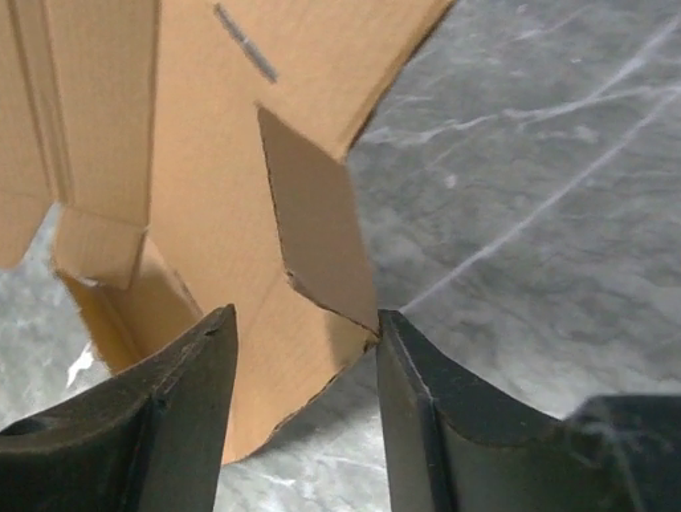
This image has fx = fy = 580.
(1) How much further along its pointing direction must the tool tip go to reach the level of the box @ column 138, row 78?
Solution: 10.1 cm
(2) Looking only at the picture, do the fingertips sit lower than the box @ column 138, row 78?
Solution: yes
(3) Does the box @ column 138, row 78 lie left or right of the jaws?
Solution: left
